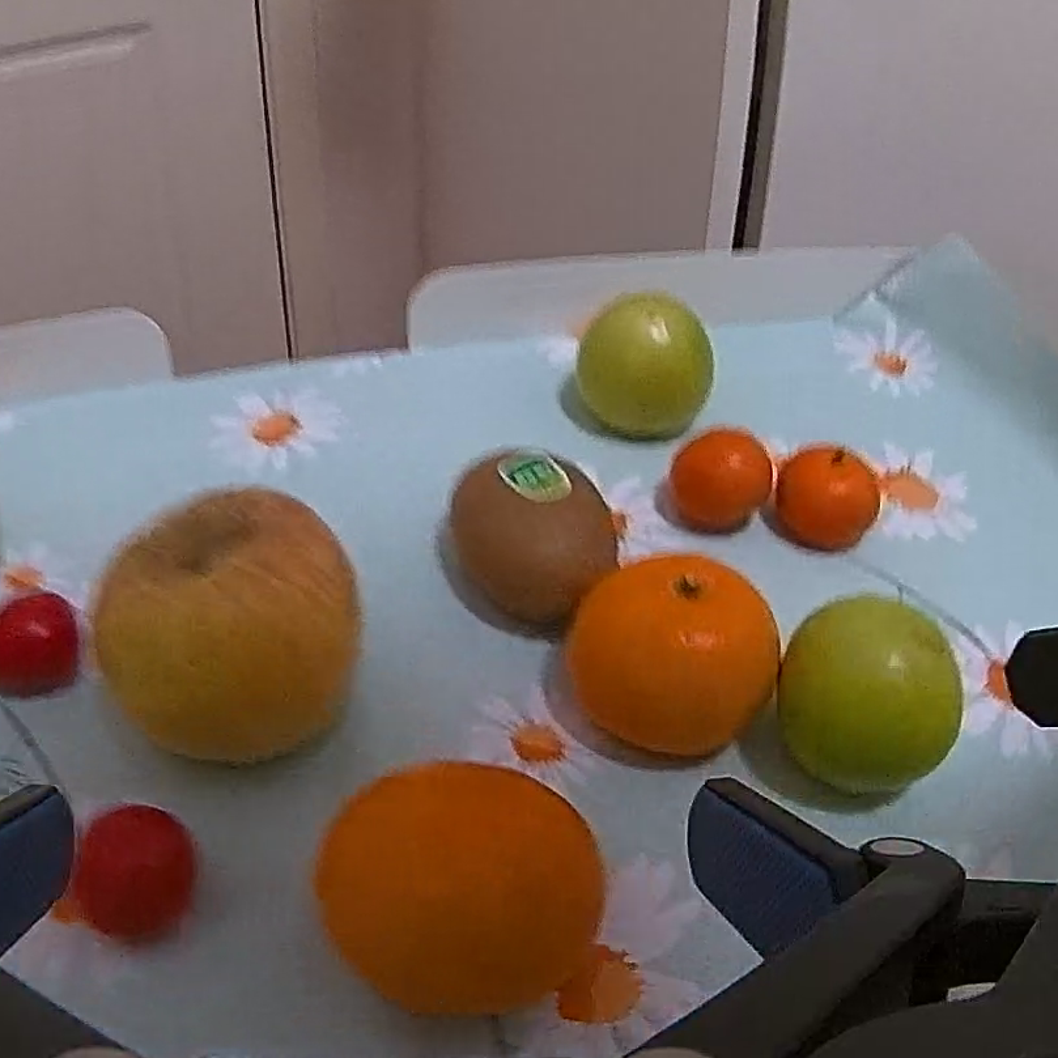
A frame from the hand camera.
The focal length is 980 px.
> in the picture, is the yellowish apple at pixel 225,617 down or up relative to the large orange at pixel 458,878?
Up.
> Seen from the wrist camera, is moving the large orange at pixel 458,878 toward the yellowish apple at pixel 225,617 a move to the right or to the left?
Left.
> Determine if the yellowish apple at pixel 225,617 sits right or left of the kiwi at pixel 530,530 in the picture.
Left.
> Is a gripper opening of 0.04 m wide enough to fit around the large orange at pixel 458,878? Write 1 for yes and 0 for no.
0
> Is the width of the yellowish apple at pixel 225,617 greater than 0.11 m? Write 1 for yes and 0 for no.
0
